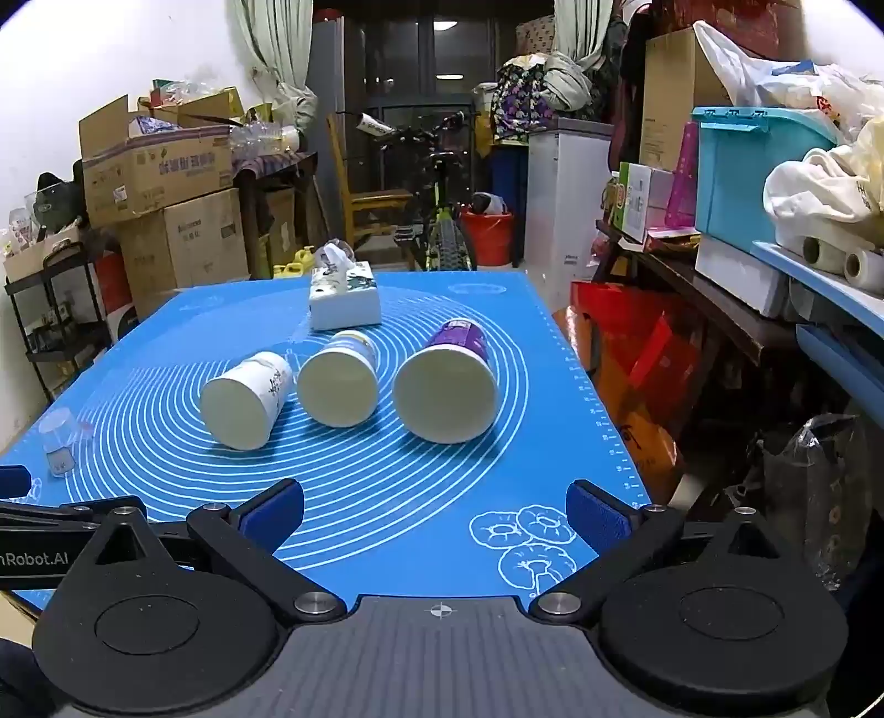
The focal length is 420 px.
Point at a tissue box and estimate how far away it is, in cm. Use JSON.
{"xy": [346, 301], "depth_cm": 49.5}
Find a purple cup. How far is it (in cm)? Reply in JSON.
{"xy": [446, 390], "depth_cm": 30.5}
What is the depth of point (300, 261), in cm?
175.7
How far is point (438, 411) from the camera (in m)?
0.312
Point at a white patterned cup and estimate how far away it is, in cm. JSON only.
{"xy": [243, 401], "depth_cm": 29.5}
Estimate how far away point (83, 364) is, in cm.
92.6
